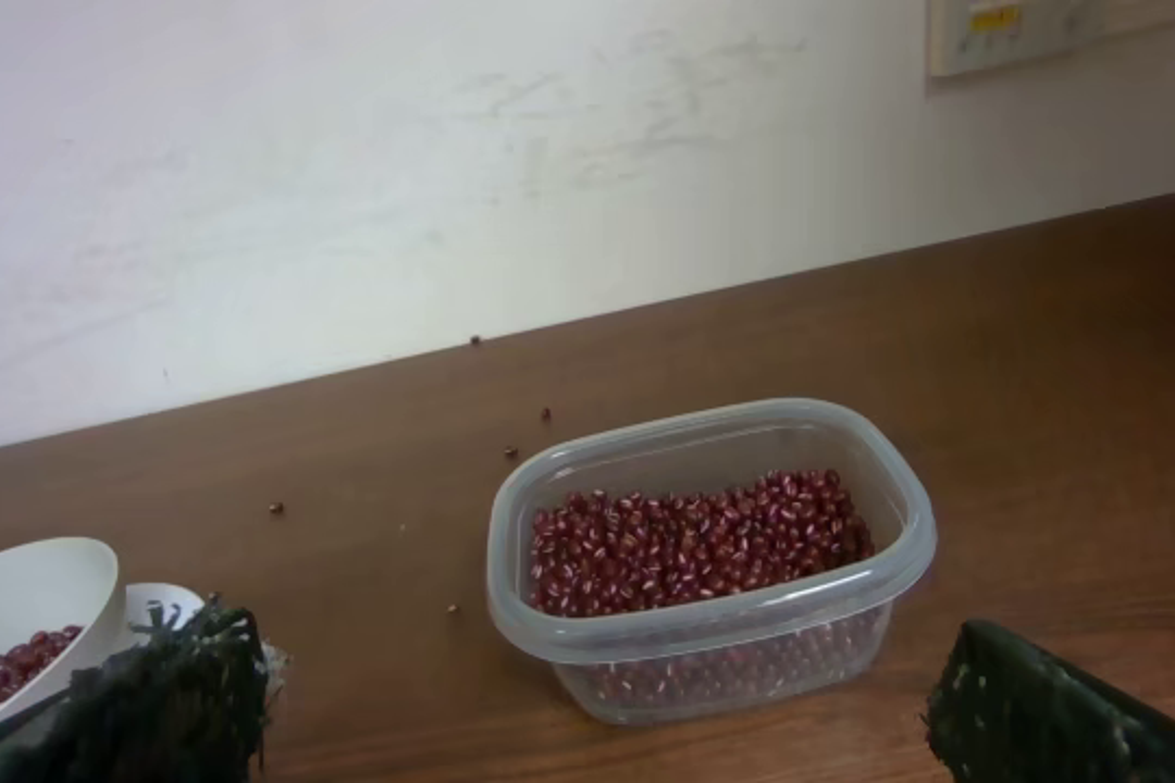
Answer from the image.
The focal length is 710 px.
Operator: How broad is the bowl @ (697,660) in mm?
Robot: approx. 152 mm
